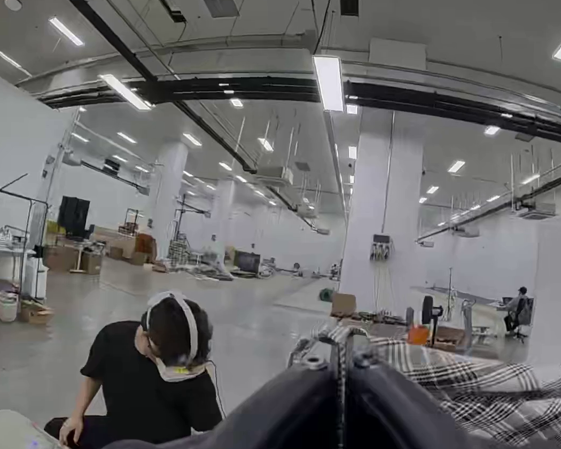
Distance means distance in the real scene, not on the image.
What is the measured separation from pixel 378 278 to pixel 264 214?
553.4 centimetres

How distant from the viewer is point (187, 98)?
454.3cm

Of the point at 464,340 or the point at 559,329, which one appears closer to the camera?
the point at 559,329

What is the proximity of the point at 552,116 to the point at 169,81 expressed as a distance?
613.3 cm

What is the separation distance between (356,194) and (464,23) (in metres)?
3.38

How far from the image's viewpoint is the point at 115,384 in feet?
3.19

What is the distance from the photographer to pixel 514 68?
3.92 m

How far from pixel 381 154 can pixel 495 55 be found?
299.3 centimetres

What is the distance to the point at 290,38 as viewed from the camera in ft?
12.00

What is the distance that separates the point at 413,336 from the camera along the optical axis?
3782 mm

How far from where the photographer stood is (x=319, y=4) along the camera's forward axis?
157.40 inches

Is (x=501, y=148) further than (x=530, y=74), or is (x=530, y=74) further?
(x=501, y=148)

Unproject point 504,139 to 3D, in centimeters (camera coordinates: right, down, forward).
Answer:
(574.9, -220.3, 615.4)

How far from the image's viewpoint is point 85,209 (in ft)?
23.51

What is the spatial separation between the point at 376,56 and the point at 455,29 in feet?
4.78

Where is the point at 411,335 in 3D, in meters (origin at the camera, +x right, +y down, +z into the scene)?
(1.789, 1.612, 3.825)

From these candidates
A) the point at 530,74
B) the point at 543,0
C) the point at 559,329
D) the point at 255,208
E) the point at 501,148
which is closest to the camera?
the point at 559,329

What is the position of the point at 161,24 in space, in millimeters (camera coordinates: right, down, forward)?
(-2585, -3906, 4981)

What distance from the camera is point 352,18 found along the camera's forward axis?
415.3 centimetres

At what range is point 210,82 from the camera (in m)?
4.28

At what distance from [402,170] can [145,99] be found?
4.40m

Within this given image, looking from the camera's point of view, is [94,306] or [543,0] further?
[94,306]

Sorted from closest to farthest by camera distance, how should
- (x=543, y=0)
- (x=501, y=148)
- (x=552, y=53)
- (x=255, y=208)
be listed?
1. (x=543, y=0)
2. (x=552, y=53)
3. (x=501, y=148)
4. (x=255, y=208)
